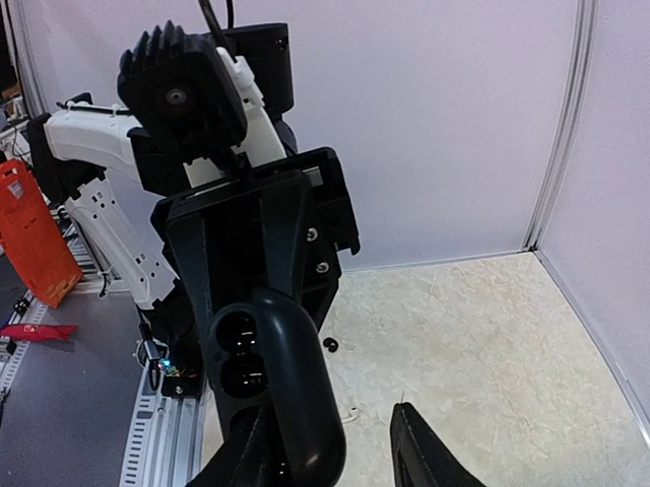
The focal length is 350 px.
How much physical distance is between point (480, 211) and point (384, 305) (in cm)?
30.0

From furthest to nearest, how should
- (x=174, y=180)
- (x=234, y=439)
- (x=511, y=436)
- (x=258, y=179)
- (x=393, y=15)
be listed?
(x=393, y=15) → (x=511, y=436) → (x=174, y=180) → (x=258, y=179) → (x=234, y=439)

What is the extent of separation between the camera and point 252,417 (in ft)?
0.270

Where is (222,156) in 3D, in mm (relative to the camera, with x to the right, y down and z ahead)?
(-49, -40, 155)

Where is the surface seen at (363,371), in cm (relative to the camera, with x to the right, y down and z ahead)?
(5.8, 20.6, 52.2)

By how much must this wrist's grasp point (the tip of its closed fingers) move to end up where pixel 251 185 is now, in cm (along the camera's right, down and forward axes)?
(-3.6, -7.9, 6.1)

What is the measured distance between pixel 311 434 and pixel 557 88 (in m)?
0.735

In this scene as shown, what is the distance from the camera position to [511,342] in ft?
1.763

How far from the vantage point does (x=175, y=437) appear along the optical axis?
431mm

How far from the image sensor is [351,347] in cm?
56.1

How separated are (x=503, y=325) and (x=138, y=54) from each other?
65.3cm

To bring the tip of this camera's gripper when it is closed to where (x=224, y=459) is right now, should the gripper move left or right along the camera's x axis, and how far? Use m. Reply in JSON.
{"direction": "left", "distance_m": 0.024}

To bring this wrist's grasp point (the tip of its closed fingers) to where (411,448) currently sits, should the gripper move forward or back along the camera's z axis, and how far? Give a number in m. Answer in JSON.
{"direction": "back", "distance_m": 0.027}

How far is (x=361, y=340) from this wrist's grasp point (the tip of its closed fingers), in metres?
0.495

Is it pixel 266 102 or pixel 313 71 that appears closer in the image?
pixel 266 102

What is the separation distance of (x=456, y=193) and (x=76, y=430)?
83.9 centimetres

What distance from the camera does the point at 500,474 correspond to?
0.362m

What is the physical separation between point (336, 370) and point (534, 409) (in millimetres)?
329

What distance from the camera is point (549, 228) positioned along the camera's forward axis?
0.697m

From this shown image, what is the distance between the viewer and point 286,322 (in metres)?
0.093

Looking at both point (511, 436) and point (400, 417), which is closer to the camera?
point (400, 417)

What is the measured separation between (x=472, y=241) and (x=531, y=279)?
16.3 centimetres

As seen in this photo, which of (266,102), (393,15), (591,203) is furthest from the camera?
(591,203)

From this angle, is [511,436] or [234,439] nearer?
[234,439]

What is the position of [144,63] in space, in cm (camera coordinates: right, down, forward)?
(-5.8, -5.7, 9.0)

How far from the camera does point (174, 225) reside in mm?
146

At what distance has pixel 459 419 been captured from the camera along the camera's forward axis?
0.441 metres
